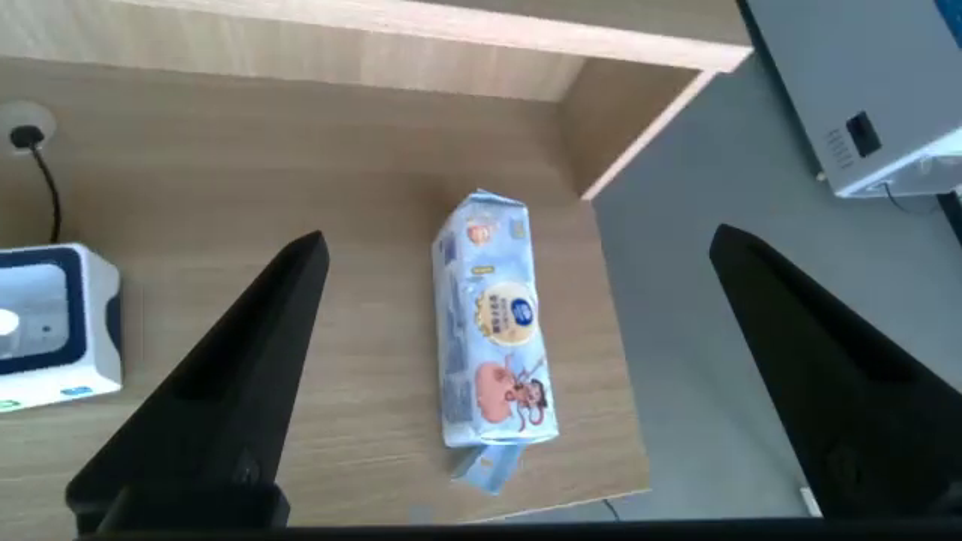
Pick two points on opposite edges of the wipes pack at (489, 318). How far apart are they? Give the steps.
True span ≈ 22.0 cm
Edges: (478, 191), (501, 444)
Span in pixels = √((501 − 478)² + (444 − 191)²) = 254 px
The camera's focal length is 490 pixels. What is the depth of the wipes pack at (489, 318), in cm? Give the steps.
Distance = focal length × true span / span in pixels = 490 × 22.0 / 254 = 42.4 cm
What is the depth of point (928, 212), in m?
1.874
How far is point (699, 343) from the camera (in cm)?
142.5
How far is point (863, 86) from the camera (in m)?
1.576
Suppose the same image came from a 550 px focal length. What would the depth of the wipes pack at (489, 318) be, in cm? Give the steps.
Distance = focal length × true span / span in pixels = 550 × 22.0 / 254 = 47.6 cm
